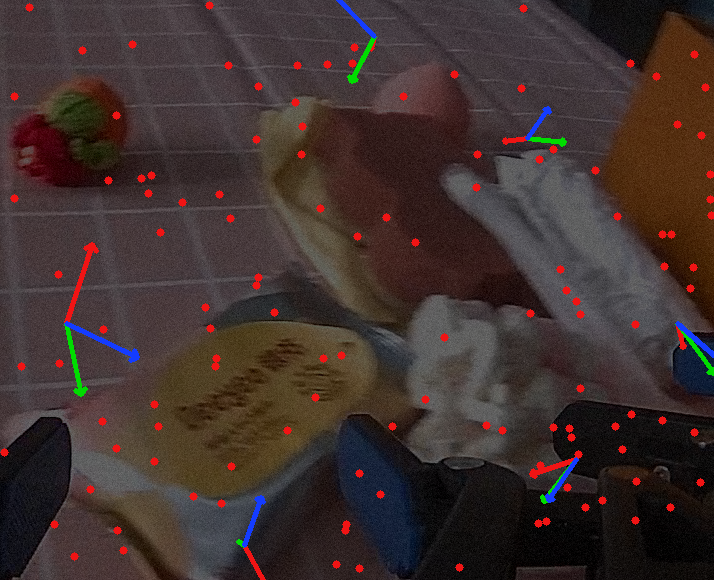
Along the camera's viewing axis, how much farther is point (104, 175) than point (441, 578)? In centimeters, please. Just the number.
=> 25.4
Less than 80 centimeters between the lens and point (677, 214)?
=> yes
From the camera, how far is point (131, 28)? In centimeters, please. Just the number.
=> 45.4
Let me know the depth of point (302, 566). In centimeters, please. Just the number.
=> 21.8
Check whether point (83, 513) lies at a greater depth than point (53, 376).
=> no
